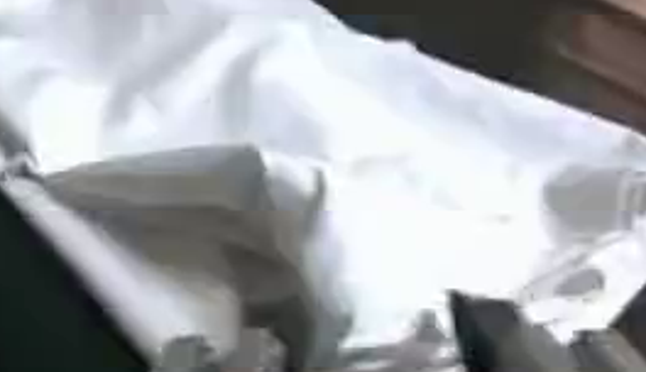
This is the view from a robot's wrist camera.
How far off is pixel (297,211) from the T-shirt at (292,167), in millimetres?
13 millimetres
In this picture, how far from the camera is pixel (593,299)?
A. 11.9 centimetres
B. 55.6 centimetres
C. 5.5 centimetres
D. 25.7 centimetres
D
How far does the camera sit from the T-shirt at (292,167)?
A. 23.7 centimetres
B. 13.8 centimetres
A
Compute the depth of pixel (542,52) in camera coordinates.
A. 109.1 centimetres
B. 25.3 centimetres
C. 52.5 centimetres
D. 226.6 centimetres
C
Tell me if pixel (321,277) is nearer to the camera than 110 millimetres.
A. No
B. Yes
A
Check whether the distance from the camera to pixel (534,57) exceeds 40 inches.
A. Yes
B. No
B
